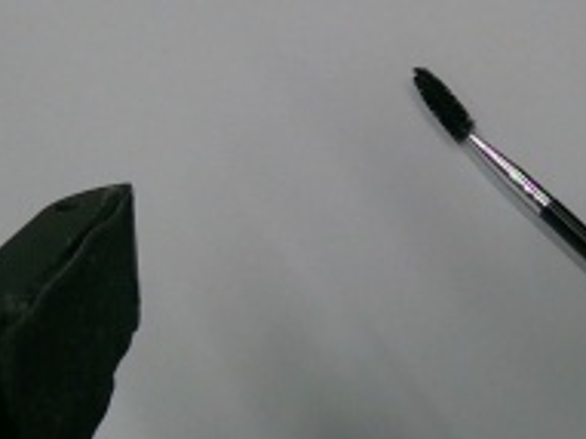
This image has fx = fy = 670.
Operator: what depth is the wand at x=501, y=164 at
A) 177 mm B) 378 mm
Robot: A) 177 mm
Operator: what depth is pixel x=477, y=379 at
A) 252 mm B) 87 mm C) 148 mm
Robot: C) 148 mm
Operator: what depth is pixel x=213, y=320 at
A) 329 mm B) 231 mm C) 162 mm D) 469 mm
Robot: C) 162 mm
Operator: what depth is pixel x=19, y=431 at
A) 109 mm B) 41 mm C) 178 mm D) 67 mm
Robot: D) 67 mm
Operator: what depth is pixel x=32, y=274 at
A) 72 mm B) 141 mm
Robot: A) 72 mm
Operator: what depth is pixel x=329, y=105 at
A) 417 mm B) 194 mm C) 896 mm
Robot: B) 194 mm
